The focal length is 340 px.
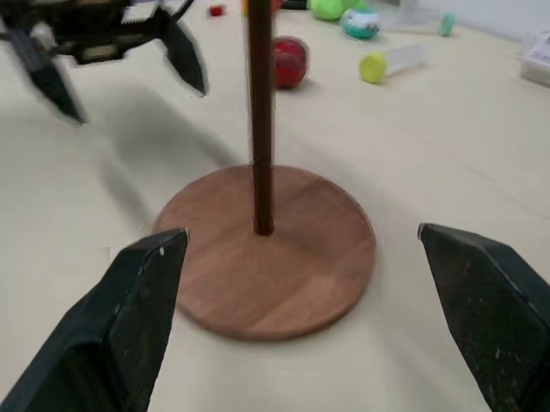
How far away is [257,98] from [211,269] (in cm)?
9.9

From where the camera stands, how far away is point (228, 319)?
6.71 inches

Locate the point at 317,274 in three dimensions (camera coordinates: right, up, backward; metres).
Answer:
(0.026, -0.040, -0.195)

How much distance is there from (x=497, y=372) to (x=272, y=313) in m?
0.118

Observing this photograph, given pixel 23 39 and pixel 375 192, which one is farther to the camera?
pixel 375 192

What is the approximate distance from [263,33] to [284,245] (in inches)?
4.76

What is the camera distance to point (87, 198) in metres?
0.254

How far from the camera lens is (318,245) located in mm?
211

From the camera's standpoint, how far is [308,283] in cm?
19.0

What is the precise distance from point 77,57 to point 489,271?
0.962 feet

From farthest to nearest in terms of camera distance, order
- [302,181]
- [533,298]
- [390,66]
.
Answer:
[390,66] > [302,181] > [533,298]

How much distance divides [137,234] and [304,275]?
0.119 meters

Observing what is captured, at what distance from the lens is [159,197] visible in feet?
0.842

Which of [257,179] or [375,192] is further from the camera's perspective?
[375,192]

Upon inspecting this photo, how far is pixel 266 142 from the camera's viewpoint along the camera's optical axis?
6.86 inches

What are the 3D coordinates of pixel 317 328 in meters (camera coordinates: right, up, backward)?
(0.024, -0.064, -0.174)

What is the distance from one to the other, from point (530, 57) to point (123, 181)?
522 mm

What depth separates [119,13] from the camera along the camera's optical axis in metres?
0.239

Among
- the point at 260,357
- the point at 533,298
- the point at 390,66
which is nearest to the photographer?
the point at 533,298

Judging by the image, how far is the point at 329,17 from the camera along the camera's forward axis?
0.634 metres

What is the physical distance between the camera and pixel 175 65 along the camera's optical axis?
0.290 metres

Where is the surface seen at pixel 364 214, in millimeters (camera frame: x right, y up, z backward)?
(64, -6, -232)

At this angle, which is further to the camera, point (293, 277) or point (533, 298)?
point (293, 277)
